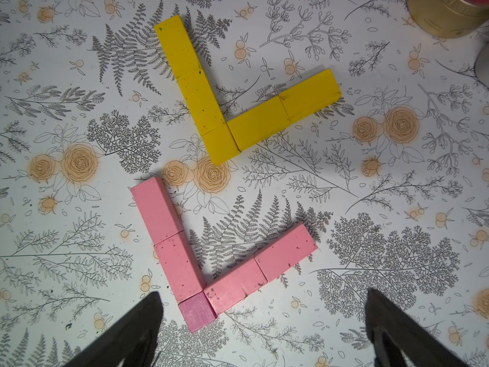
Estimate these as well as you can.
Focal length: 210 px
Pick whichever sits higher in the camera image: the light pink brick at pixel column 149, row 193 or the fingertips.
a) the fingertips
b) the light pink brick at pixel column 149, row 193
b
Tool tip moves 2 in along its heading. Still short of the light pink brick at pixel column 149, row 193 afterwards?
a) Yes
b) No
a
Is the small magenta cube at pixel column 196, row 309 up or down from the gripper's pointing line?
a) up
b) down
b
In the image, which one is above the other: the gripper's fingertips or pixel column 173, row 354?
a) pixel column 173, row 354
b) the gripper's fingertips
b
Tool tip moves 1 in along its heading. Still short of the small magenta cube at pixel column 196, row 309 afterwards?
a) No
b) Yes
b
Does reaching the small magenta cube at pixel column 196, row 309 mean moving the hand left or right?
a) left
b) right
a
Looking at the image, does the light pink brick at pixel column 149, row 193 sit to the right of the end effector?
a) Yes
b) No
b
